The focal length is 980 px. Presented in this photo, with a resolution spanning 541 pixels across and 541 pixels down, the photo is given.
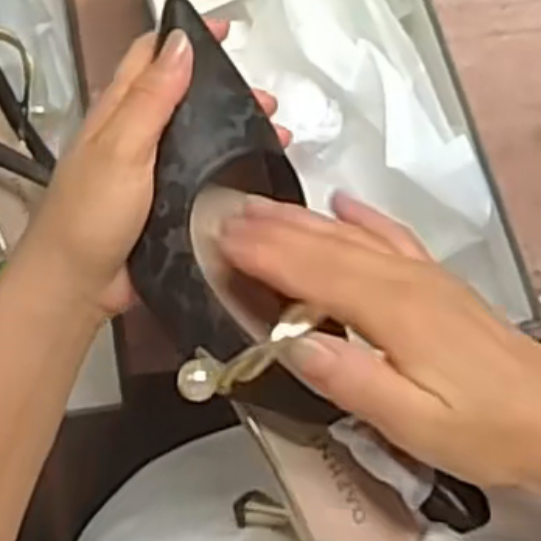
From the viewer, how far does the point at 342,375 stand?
1.197 feet

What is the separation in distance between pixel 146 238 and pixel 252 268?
0.158 ft

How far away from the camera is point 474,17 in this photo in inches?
25.49

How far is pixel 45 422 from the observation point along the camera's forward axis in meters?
0.415

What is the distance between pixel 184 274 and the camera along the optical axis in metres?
0.400

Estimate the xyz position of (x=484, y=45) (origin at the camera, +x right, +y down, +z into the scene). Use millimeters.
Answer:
(141, -149, 648)

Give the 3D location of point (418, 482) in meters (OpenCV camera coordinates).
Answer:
(0.056, 0.079, 0.392)

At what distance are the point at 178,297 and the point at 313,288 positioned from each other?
0.057 m

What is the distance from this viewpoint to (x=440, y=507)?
0.396 meters

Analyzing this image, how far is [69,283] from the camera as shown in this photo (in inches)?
15.69

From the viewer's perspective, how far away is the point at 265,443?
40.2cm

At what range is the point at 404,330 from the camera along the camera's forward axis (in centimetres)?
37.3

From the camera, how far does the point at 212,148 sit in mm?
407

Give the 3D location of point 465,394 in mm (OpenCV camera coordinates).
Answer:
(69, 43, 367)
